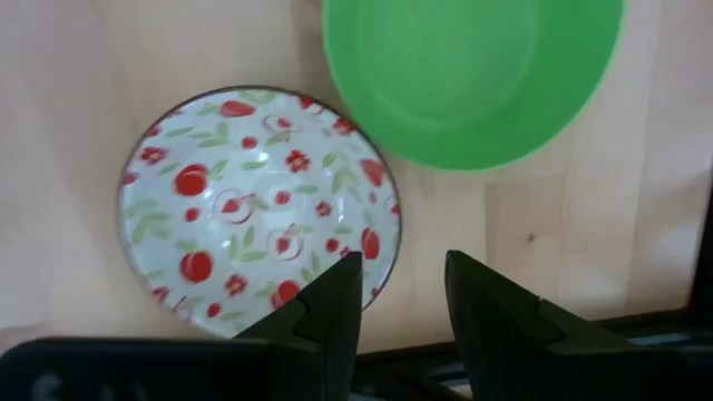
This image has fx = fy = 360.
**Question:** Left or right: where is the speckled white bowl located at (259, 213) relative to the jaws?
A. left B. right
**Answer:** A

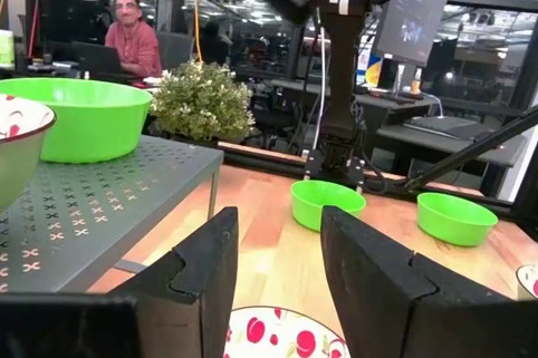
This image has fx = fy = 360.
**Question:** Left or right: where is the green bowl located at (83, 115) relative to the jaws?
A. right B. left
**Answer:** B

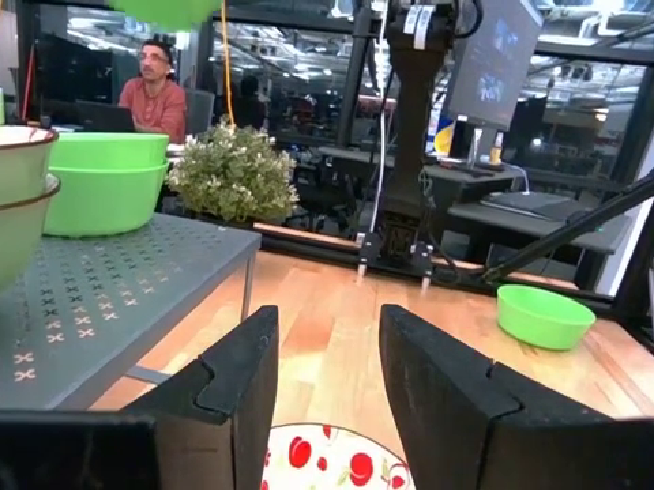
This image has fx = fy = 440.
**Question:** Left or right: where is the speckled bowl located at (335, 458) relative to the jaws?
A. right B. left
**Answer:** A

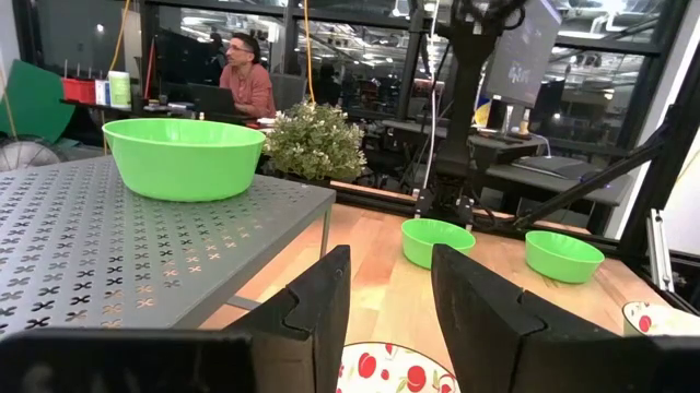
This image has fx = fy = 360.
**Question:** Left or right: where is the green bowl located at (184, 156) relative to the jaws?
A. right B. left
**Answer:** B

